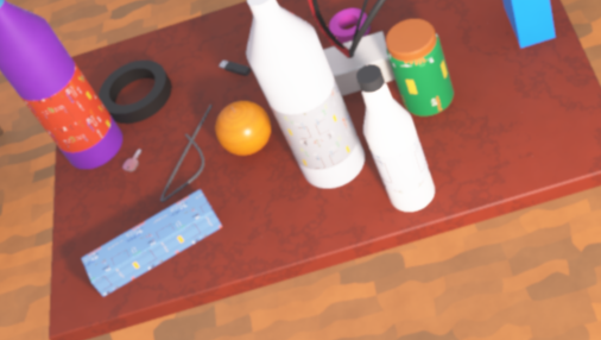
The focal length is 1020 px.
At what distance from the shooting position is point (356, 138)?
1.376 metres

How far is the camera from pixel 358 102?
4.824 ft

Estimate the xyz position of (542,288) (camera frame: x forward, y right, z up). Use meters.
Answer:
(2.155, 0.514, -0.252)

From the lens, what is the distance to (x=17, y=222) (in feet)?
9.025

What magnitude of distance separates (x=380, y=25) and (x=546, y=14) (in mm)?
270

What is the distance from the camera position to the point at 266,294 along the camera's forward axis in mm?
2365

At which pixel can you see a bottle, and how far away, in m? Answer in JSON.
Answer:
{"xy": [49, 82], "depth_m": 1.419}

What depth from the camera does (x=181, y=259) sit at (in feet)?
4.560

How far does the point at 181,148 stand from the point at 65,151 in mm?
168

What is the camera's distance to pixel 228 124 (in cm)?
142.5

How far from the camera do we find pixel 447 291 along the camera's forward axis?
2222 millimetres

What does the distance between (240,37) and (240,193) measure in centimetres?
31.6

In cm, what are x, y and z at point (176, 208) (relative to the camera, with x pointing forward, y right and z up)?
(139.7, -16.6, -5.2)

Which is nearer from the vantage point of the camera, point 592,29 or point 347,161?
point 347,161

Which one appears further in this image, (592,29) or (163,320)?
(592,29)

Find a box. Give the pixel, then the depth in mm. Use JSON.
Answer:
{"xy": [151, 243], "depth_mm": 1373}

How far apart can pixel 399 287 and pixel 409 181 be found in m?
1.024

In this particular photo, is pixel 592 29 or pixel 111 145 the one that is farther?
pixel 592 29

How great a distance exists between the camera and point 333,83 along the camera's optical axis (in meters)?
1.286
